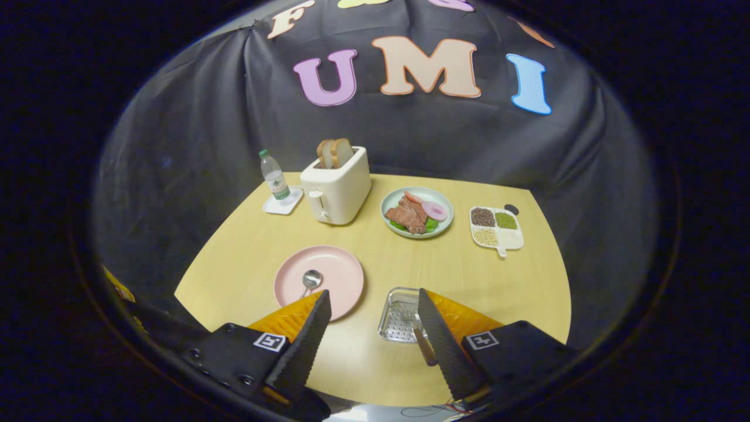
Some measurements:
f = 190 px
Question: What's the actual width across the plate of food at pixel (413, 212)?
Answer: roughly 20.6 centimetres

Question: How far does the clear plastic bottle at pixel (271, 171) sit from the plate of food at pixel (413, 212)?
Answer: roughly 44.9 centimetres

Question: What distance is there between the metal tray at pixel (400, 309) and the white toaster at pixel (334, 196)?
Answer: roughly 31.9 centimetres

